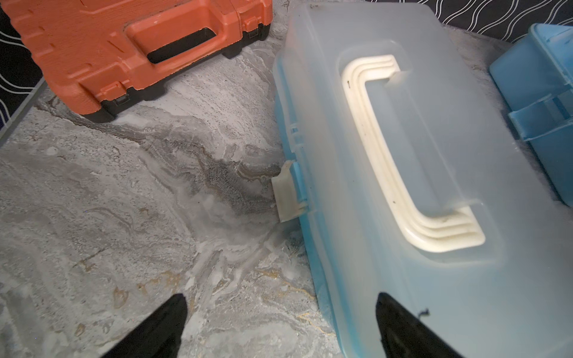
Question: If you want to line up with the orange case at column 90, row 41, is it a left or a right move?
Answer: Left

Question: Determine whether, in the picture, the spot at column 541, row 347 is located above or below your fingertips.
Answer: Below

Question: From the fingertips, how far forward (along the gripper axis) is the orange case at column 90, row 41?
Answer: 17.2 centimeters

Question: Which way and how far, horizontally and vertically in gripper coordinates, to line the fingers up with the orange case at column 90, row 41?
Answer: 19.3 centimeters left; 10.5 centimeters up

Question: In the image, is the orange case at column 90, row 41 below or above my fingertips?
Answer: Above

